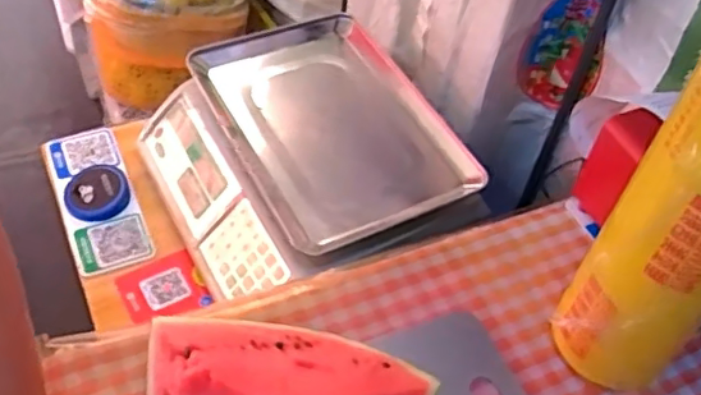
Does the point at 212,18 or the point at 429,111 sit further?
the point at 212,18

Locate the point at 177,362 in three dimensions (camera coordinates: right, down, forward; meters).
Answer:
(-0.117, 0.111, 0.481)

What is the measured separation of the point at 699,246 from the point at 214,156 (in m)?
0.552

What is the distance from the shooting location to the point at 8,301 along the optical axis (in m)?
0.290

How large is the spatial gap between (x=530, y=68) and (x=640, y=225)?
1.317ft

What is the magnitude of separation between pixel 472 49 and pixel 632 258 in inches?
15.54

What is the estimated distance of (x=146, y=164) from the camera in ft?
2.966

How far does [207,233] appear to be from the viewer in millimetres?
799

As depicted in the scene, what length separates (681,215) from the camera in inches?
17.62

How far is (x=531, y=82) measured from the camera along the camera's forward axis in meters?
0.865

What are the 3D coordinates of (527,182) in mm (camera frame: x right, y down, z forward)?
(235, -20, 956)

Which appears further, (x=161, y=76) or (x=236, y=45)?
(x=161, y=76)

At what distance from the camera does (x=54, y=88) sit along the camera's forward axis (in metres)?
1.862

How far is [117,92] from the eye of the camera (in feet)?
4.663

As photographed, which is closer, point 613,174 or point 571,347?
point 571,347

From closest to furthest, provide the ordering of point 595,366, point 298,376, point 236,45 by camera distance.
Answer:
point 298,376, point 595,366, point 236,45

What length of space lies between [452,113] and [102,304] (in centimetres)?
47.8

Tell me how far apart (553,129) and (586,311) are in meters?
0.399

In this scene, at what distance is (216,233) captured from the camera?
79.2cm

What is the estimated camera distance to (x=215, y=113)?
854mm

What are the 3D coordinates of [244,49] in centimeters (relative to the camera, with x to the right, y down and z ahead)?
(-13.9, -19.6, 94.8)

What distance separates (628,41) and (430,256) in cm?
31.3

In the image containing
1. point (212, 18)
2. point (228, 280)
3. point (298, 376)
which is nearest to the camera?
point (298, 376)
